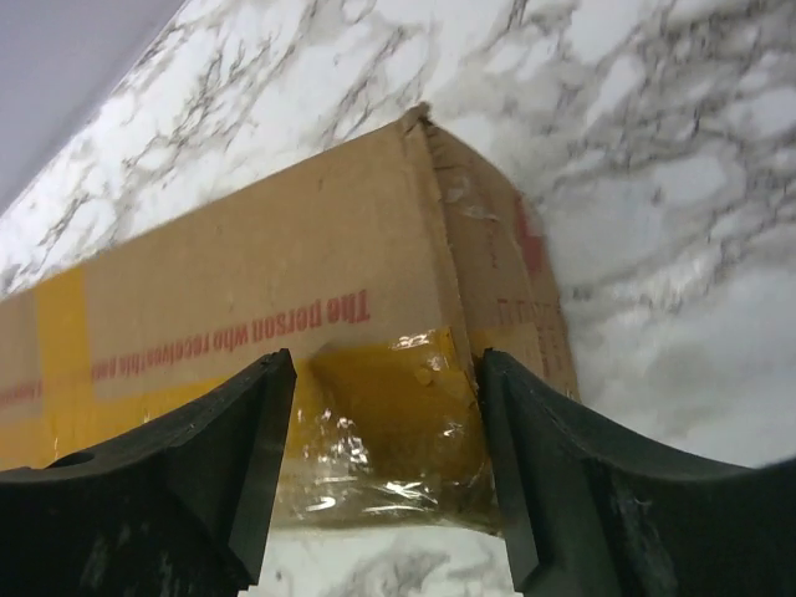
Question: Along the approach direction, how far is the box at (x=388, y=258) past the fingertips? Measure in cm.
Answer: 2.7 centimeters

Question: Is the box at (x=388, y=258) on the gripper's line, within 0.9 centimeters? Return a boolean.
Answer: false

